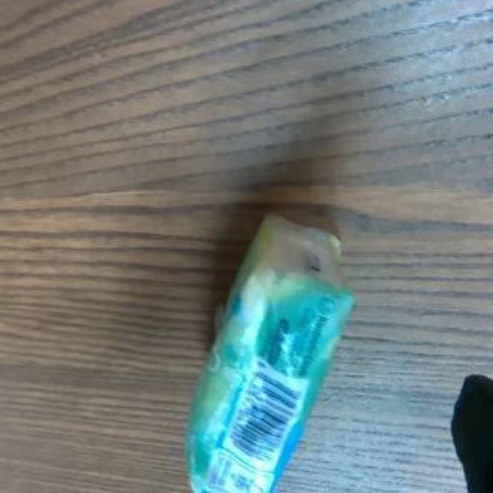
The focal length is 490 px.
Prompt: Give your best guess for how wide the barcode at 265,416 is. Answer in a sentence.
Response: The width across the barcode at 265,416 works out to 1.5 centimetres.

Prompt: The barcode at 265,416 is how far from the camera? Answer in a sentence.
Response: The depth of the barcode at 265,416 is 13.1 centimetres.

